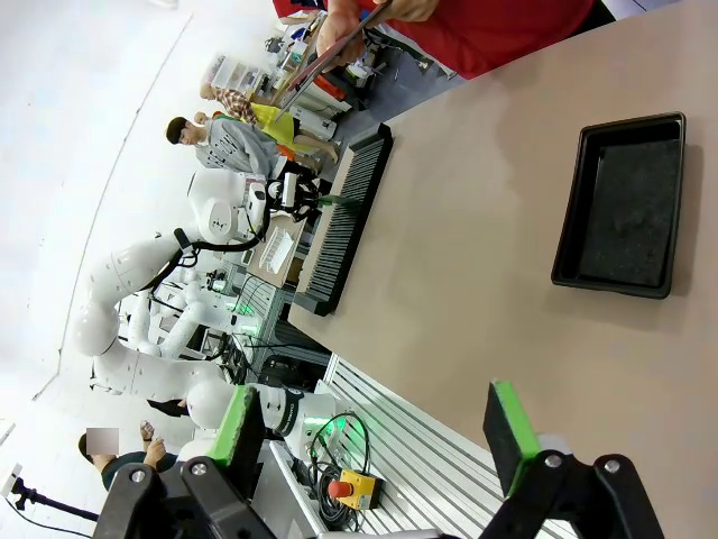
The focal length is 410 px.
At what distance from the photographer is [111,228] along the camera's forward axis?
4245mm

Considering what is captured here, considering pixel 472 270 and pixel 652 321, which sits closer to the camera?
pixel 652 321

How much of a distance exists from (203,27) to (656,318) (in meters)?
5.633

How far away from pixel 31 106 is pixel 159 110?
1.801m

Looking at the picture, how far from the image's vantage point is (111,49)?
3803 mm

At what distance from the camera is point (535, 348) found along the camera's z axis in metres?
0.419

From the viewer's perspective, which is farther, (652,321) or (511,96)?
(511,96)

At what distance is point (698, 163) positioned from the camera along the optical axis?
0.928 feet

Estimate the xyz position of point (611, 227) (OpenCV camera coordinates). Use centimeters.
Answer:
(25.7, -5.2, 35.5)

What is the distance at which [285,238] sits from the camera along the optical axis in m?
2.196

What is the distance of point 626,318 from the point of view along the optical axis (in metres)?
0.328

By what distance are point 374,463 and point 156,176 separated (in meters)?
4.643

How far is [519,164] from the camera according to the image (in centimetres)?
53.4

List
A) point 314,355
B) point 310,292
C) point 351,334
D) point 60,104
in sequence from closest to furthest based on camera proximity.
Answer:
point 351,334
point 310,292
point 314,355
point 60,104

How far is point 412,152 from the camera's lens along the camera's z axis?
0.838 m

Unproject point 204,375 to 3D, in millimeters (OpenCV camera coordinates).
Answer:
(-389, 242, 937)

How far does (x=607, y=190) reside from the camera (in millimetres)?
372

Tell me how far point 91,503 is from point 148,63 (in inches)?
193.50

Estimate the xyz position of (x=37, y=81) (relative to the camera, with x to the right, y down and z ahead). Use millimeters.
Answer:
(-4060, -2476, 3424)

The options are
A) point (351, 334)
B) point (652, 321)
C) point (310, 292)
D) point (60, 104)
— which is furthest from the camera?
point (60, 104)

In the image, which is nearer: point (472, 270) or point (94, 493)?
point (472, 270)

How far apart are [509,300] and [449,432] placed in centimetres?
33.9

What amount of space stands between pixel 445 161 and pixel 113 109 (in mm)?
4929
